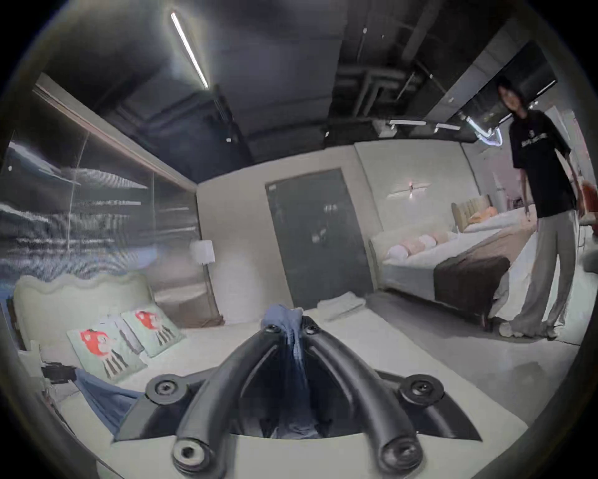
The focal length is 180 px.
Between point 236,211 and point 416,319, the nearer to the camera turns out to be point 416,319.
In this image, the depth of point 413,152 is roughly 3.1 m.
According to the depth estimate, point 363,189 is 3.1 m from the camera.
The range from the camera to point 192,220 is 2.8 m.
